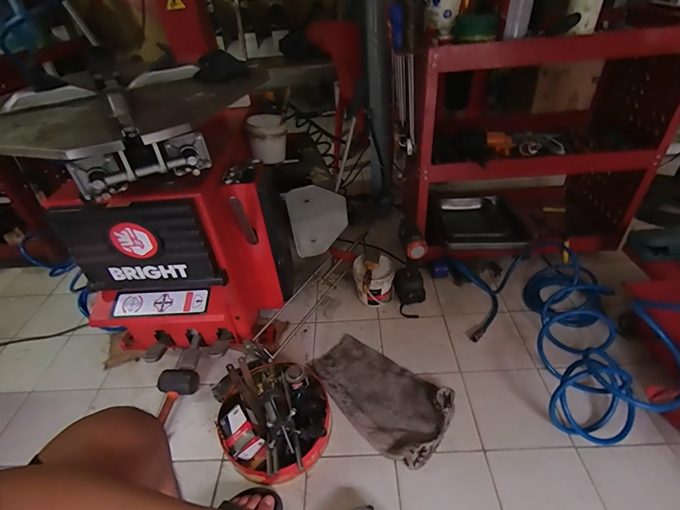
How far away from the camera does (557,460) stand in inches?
30.82

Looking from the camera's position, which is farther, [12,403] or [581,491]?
[12,403]

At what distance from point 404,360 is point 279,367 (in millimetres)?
340

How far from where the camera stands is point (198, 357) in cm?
102.1

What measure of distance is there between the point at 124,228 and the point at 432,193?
1044 millimetres

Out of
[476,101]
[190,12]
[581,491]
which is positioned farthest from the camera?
[476,101]

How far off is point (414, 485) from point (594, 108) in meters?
1.26

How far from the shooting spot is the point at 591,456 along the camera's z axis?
0.78 metres

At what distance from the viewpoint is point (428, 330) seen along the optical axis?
1.08 m

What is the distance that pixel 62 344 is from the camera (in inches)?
44.65

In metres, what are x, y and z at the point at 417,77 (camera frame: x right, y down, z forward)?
(0.195, -0.446, 0.915)

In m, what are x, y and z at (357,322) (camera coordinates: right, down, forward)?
(0.054, 0.207, 1.117)

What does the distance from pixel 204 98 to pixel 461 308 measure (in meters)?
0.90

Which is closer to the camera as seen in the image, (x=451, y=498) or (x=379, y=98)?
(x=451, y=498)

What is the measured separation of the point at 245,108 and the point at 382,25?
1.651 ft

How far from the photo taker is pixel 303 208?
3.250ft

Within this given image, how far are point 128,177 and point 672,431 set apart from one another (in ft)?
4.11

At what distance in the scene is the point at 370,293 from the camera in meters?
1.12

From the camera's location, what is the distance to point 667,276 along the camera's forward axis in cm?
94.9

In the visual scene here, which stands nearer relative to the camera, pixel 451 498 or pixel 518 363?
pixel 451 498

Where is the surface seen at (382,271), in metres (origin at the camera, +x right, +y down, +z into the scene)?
(0.131, 0.052, 1.112)

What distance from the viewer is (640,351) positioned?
2.976 ft

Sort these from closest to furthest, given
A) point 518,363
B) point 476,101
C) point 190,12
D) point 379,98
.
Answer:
point 518,363 < point 190,12 < point 379,98 < point 476,101
